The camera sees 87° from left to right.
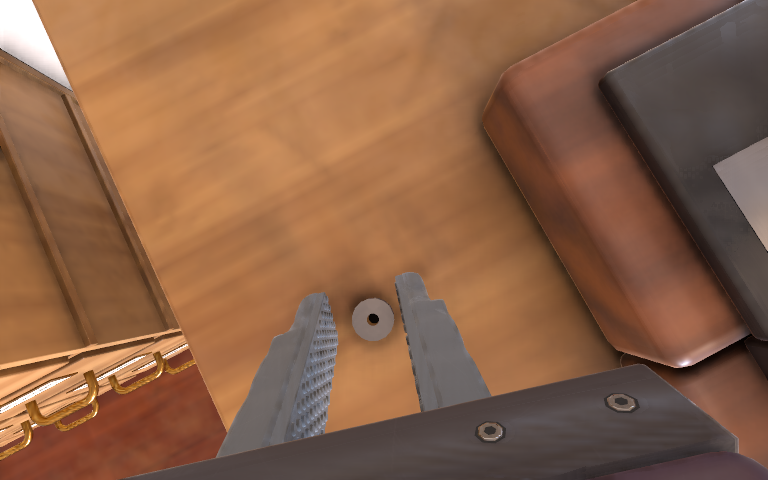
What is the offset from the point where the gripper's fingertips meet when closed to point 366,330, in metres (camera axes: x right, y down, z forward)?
(0.000, 0.013, 0.014)

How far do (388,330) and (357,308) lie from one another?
18 mm

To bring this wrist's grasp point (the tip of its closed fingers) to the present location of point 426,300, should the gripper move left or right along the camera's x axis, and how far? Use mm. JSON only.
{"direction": "right", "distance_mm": 23}

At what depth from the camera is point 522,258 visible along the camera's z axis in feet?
0.688

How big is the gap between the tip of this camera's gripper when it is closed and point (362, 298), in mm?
28

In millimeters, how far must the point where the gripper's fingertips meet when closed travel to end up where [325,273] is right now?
39

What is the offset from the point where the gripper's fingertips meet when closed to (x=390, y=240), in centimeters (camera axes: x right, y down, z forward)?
(1.1, -3.0, 3.0)

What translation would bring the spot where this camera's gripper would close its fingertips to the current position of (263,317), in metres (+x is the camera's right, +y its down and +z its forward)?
(-0.054, 0.010, 0.028)

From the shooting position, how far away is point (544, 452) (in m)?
0.057

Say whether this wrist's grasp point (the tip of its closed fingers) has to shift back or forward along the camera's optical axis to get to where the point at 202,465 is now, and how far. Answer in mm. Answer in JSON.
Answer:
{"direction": "back", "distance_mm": 113}

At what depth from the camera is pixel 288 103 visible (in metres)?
0.223

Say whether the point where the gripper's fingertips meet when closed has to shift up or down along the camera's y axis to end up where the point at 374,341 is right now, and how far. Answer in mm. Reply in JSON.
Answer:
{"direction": "down", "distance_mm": 21}

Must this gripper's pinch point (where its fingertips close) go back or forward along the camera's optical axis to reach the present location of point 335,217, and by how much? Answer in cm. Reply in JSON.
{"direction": "forward", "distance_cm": 3.2}

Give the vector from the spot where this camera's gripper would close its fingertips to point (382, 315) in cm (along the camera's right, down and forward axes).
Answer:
(0.7, 0.6, 1.5)

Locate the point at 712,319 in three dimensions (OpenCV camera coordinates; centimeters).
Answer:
(12.4, 3.0, 15.3)

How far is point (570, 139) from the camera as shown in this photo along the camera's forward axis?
163 millimetres

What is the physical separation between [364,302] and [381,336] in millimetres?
18

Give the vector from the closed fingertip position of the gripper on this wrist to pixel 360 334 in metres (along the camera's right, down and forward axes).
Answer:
(-0.003, 0.015, 0.014)

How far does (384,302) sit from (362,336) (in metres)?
0.019

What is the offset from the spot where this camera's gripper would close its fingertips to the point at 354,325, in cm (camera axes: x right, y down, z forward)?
(-0.6, 1.1, 1.5)
